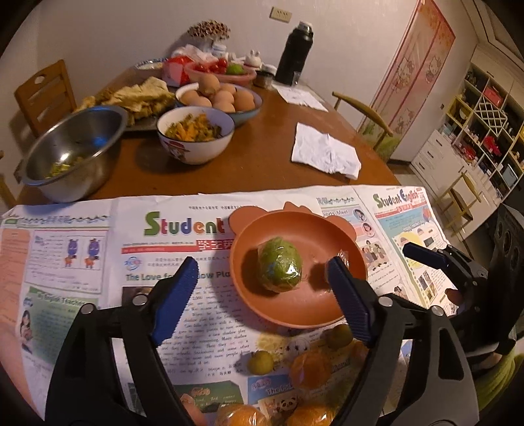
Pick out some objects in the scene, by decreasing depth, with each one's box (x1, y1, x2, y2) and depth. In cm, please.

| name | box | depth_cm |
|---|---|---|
| wooden chair | [332, 91, 393, 150] | 100.9 |
| black thermos bottle | [275, 21, 313, 86] | 56.6 |
| brown egg | [220, 83, 237, 94] | 39.7 |
| white paper napkin | [291, 123, 361, 179] | 39.6 |
| brown egg | [234, 97, 255, 112] | 37.2 |
| brown egg | [212, 90, 234, 104] | 35.5 |
| brown egg | [199, 74, 220, 96] | 33.9 |
| white ceramic bowl | [175, 83, 263, 127] | 33.6 |
| brown egg | [213, 101, 235, 113] | 33.6 |
| brown egg | [180, 90, 199, 105] | 33.2 |
| brown egg | [189, 96, 212, 107] | 32.9 |
| white ceramic bowl | [157, 106, 234, 165] | 24.5 |
| green wrapped fruit | [258, 237, 302, 293] | 17.3 |
| orange fruit | [289, 350, 332, 390] | 12.1 |

